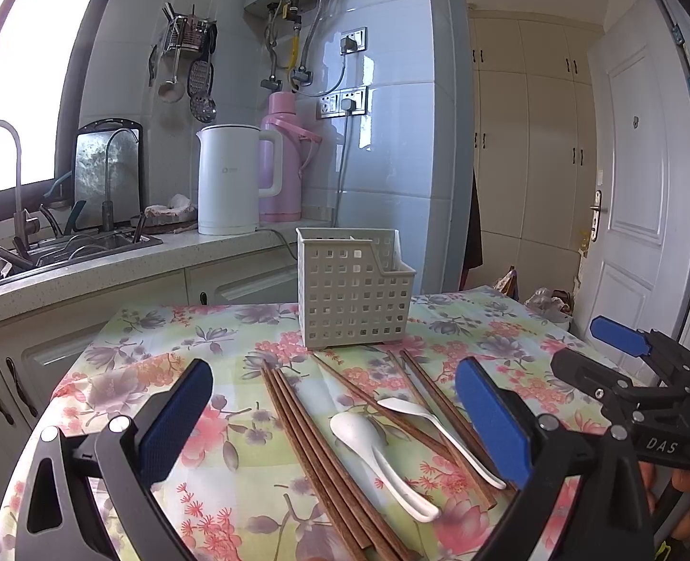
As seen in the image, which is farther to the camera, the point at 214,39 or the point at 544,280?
the point at 544,280

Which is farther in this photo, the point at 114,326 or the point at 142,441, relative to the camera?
the point at 114,326

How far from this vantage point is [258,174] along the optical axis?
0.64 meters

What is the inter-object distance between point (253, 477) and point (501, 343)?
39.4 centimetres

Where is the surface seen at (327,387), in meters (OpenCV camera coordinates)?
(-0.019, 0.118, 0.311)

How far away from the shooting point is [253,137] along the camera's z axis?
58.3cm

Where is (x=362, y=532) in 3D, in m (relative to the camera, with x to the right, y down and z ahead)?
(0.014, 0.172, 0.147)

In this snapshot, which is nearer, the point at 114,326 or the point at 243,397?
the point at 243,397

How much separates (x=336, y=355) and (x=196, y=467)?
228mm

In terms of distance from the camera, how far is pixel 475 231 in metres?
0.92

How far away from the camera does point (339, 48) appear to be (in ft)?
2.26

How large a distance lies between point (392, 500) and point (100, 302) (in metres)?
0.52

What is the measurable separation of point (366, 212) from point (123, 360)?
2.209ft

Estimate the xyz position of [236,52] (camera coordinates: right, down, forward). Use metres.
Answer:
(-0.375, -0.809, 0.764)

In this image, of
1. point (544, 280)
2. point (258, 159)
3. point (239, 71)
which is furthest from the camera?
point (544, 280)

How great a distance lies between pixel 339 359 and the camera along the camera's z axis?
0.36 m

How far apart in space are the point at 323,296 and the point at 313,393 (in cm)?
11.7

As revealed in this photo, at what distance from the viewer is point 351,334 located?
15.24 inches

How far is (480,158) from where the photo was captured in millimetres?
2071

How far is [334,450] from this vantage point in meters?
0.23

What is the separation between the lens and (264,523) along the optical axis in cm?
15.0

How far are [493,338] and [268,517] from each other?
0.41m

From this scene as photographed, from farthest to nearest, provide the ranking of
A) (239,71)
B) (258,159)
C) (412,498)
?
(239,71), (258,159), (412,498)
